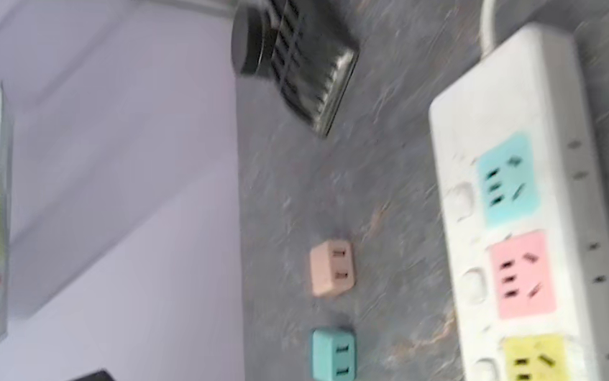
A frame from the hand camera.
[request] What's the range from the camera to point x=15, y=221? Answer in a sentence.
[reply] The camera is separated from point x=15, y=221 by 68 centimetres.
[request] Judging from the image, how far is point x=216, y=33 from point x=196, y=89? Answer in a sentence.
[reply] The distance from point x=216, y=33 to point x=196, y=89 is 9 centimetres.
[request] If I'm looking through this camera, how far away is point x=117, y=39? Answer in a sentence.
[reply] Measured from the camera, point x=117, y=39 is 76 centimetres away.
